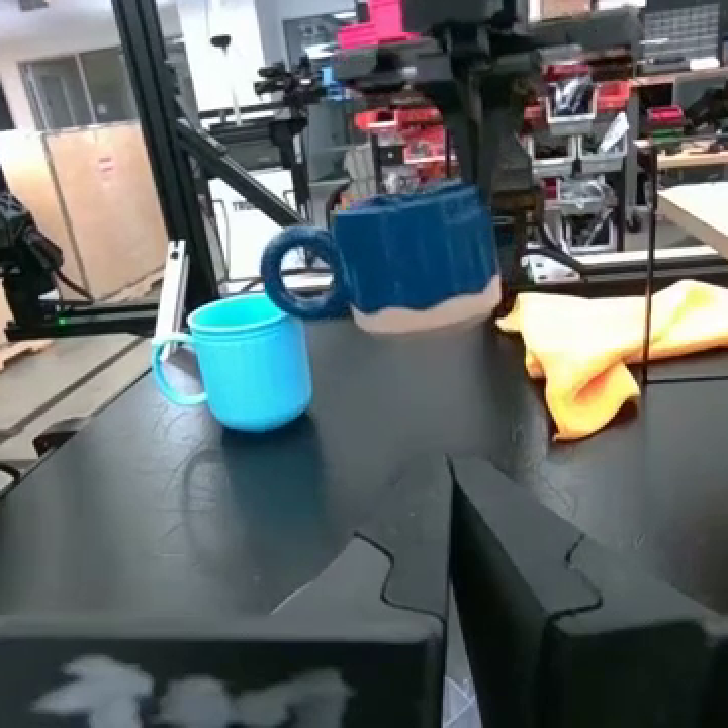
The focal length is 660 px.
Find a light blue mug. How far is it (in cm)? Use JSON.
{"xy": [245, 336], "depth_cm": 47.6}
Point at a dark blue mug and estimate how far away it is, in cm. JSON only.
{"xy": [407, 249], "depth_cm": 40.6}
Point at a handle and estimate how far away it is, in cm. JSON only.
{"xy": [187, 401], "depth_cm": 56.3}
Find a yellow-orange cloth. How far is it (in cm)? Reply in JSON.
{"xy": [583, 332], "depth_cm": 54.8}
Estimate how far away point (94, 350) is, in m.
3.434
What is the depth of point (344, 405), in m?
0.547
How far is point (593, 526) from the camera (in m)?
0.362
